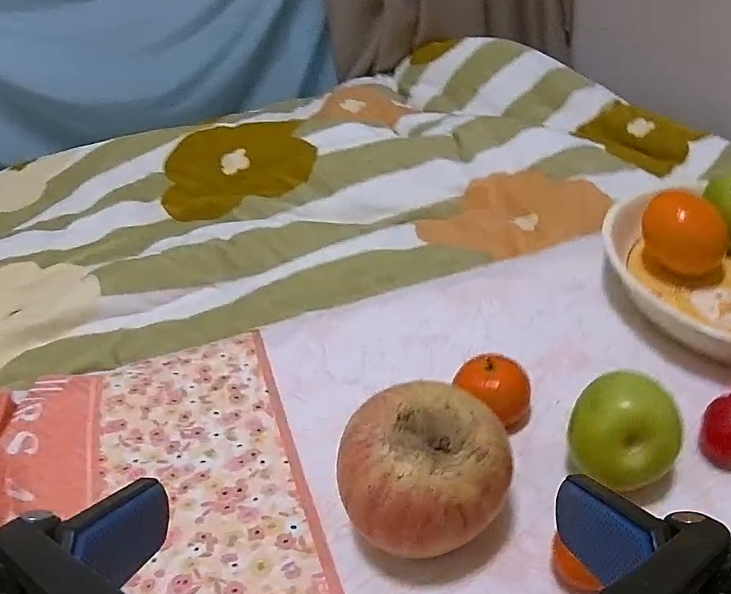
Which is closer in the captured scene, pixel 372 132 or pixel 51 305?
pixel 51 305

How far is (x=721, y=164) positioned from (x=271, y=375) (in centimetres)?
78.5

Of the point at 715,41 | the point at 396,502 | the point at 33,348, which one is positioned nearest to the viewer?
the point at 396,502

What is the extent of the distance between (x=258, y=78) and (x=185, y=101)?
195 millimetres

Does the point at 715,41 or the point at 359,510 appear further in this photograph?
the point at 715,41

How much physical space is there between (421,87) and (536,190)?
51.2 centimetres

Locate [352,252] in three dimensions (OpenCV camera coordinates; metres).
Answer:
(-0.017, -0.056, 0.766)

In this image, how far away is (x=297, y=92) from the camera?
1.525 m

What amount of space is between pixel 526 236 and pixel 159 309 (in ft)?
1.567

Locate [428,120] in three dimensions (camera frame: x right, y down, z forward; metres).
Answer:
(0.113, -0.321, 1.075)

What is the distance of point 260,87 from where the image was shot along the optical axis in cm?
148.3

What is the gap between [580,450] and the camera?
24.5 cm

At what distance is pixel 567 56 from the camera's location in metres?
1.492

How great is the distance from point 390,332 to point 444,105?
0.932 meters

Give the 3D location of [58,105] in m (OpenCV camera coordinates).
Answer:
(-0.740, -0.476, 1.301)

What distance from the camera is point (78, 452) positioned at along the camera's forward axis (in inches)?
12.31

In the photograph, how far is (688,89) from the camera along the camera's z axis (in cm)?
115.6

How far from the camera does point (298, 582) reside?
24.0 centimetres

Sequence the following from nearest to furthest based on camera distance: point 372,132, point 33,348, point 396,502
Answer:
point 396,502, point 33,348, point 372,132

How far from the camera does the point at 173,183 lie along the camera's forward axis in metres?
0.964

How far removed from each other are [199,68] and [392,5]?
1.661ft

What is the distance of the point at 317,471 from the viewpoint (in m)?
0.290

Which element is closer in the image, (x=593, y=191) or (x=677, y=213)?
(x=677, y=213)
